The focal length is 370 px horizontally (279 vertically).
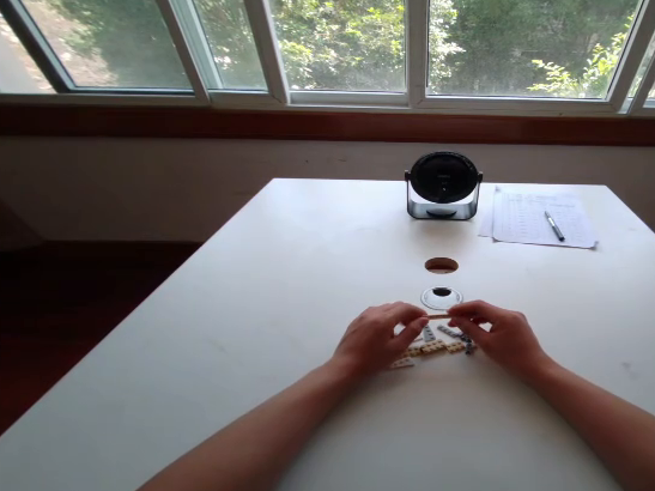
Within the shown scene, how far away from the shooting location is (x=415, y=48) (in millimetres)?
1121

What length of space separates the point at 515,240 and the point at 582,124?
99.1 cm

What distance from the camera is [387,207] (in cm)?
89.5

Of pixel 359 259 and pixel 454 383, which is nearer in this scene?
pixel 454 383

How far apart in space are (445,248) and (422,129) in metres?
0.97

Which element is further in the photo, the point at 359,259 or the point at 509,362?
the point at 359,259

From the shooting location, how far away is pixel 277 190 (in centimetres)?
105.0

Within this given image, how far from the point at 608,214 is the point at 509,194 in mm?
242

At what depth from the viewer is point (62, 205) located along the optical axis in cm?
210.9

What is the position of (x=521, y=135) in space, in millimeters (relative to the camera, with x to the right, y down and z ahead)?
(770, -594, 1363)

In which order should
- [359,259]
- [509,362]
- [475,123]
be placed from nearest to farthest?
[509,362] → [359,259] → [475,123]

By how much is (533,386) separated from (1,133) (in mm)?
2273

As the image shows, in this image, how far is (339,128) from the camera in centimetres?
153.9

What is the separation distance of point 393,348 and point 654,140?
1659 mm

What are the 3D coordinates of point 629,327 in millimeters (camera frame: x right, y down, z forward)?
(425, 157, 437)

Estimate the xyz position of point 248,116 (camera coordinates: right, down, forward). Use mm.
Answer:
(-274, -653, 1581)

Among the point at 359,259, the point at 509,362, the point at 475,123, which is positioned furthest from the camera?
the point at 475,123

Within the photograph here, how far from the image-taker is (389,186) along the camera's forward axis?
1015mm

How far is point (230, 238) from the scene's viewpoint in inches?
33.75

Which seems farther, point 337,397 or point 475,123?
point 475,123

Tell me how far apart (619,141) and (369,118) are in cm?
104.5

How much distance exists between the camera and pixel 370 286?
63.2cm

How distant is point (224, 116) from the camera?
158.4 cm
